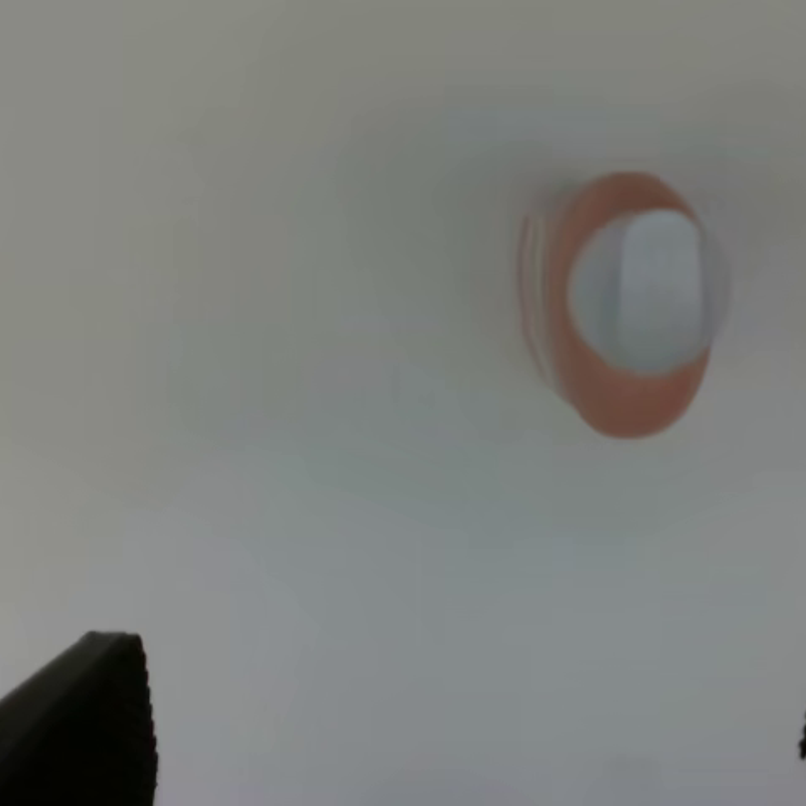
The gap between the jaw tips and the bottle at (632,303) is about seven centimetres.
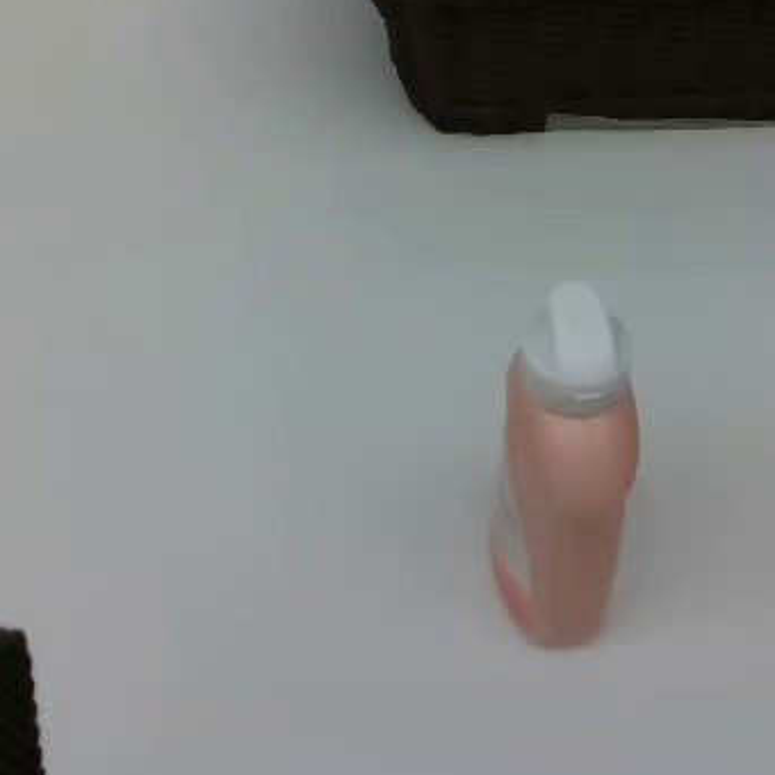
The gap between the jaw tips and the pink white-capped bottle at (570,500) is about twenty-two centimetres.
